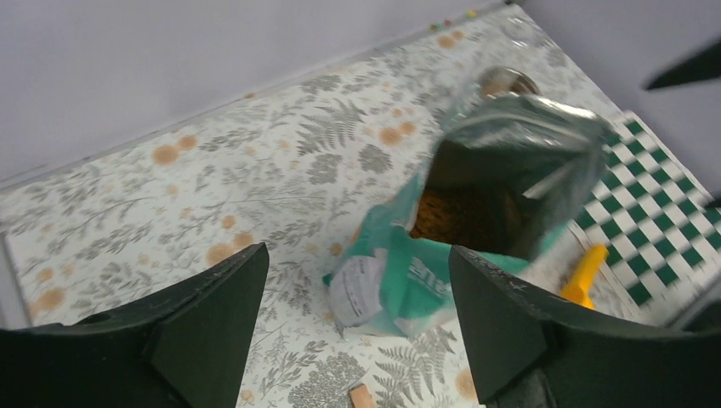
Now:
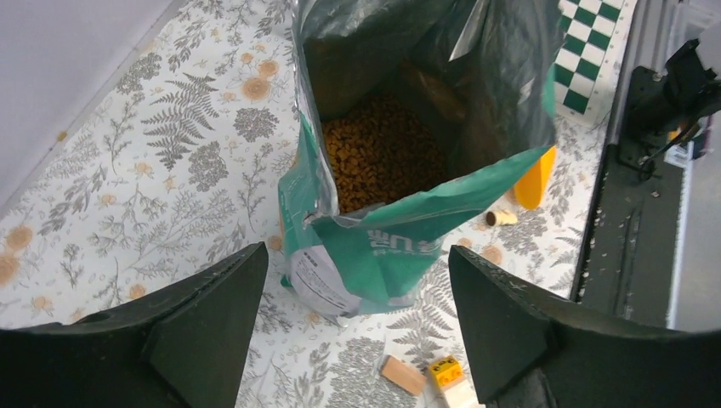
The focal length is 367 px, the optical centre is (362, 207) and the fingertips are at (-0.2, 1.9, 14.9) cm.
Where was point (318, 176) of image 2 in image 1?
[408, 213]
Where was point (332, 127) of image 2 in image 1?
[427, 193]
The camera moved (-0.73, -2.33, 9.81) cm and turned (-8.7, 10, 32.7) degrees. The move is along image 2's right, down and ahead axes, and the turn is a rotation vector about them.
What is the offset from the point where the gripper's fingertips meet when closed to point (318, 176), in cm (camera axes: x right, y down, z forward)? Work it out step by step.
Same point in image 1: (408, 213)
Lens distortion: small
With the camera's turn undone = (408, 213) rotated by (8.7, -10, -32.7) degrees = (327, 152)
Shift in y = 152 − 176 = -24 px
Pixels from centre = 152 − 207 = -55 px
Depth = (focal length × move down − pixels from centre × move ahead) / shift = (367 × (-2.33) − (-55) × 9.81) / (-24) = (-855.11 − (-539.55)) / (-24) = -315.56 / (-24) = 13.1 cm
Right of the camera = (x − centre x) × depth / focal length = (318 − 362) × 13.1 / 367 = -1.6 cm
Down from the camera = (y − centre y) × depth / focal length = (176 − 207) × 13.1 / 367 = -1.1 cm
From the fingertips = (right, down, depth) − fingertips = (-1.6, -1.1, 13.1) − (-0.2, 1.9, 14.9) = (-1.4, -3.0, -1.8) cm
Between the fingers? no
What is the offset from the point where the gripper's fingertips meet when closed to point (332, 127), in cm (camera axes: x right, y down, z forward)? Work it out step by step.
Same point in image 1: (427, 193)
Lens distortion: small
With the camera's turn undone = (427, 193) rotated by (8.7, -10, -32.7) degrees = (333, 124)
Shift in y = 124 − 127 = -3 px, too small to triangulate
Estimated depth ≈ 26.0 cm
Right of the camera = (x − centre x) × depth / focal length = (332 − 362) × 26.0 / 367 = -2.1 cm
Down from the camera = (y − centre y) × depth / focal length = (127 − 207) × 26.0 / 367 = -5.7 cm
From the fingertips = (right, down, depth) − fingertips = (-2.1, -5.7, 26.0) − (-0.2, 1.9, 14.9) = (-1.9, -7.6, 11.1) cm
Between the fingers? no
